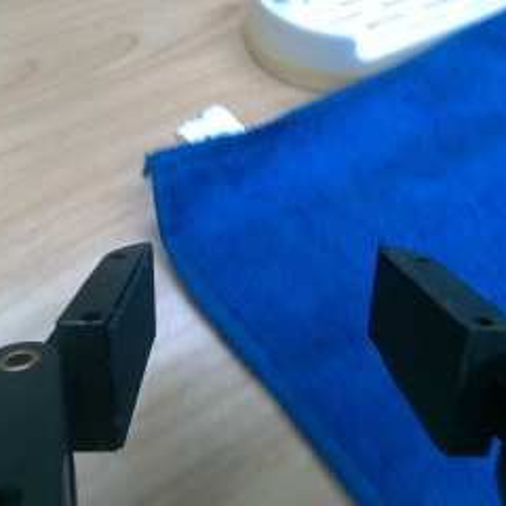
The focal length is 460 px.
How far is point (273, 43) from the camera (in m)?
0.17
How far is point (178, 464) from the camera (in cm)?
11.0
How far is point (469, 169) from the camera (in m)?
0.16
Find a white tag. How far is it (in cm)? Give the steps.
Location: (211, 123)
Edge pixels: (177, 129), (234, 117)
Apparent span = √((234 − 177)² + (129 − 117)²) = 58 px
True span ≈ 2.2 cm
Depth = focal length × true span / apparent span = 460 × 2.2 / 58 = 17.4 cm
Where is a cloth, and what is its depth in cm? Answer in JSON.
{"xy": [448, 190], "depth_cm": 15.3}
